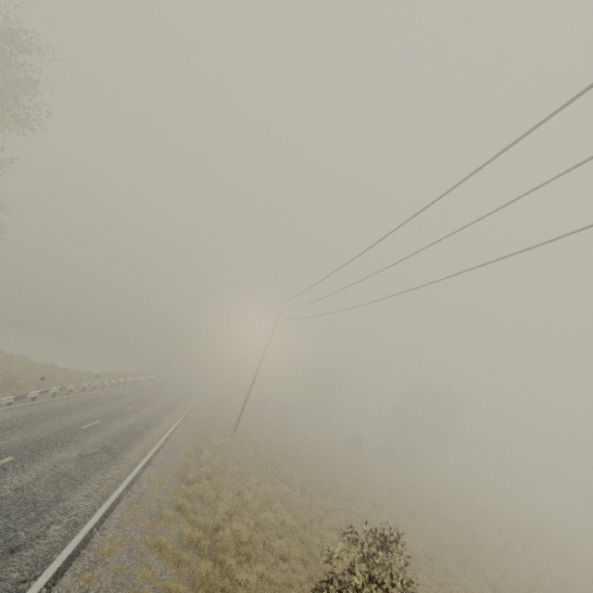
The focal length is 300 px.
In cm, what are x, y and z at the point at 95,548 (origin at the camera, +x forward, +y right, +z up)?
(769, -520, -655)

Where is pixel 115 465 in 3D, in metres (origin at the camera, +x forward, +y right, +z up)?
(12.31, -7.52, -7.02)

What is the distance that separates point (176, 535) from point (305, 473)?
1452 centimetres

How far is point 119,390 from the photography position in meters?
28.1

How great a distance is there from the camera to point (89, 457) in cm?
1213

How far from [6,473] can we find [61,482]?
1500 millimetres

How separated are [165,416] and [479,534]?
84.1ft

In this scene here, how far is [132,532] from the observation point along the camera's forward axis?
8.88 metres

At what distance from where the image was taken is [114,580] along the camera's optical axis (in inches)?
274

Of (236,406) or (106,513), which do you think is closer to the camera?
(106,513)

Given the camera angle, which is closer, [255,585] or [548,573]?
[255,585]

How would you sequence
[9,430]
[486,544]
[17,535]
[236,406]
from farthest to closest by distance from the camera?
[236,406] > [486,544] > [9,430] > [17,535]

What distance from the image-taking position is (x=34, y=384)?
2111 cm

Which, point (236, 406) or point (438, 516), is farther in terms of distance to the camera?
point (236, 406)

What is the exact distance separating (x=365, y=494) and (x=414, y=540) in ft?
18.3

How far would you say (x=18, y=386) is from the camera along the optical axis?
1856cm

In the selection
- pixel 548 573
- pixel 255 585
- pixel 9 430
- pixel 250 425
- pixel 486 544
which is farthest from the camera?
pixel 250 425

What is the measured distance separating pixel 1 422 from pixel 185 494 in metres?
8.50
